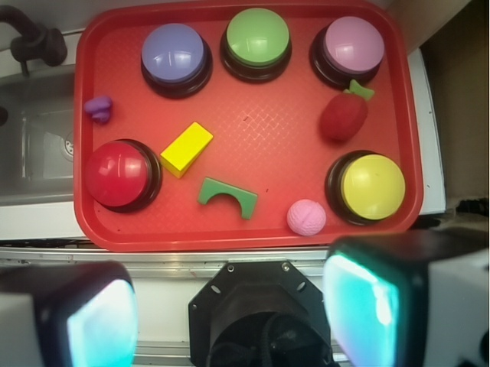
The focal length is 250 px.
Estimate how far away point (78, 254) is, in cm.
29.9
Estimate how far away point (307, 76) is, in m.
0.305
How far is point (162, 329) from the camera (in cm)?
28.9
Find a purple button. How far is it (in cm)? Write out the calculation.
Location: (172, 53)
Endpoints: (142, 53), (203, 53)
Span in pixels = 203 − 142 = 61 px
Real span ≈ 7.0 cm
Depth = focal length × real span ÷ span in pixels = 250 × 7.0 ÷ 61 = 28.7 cm
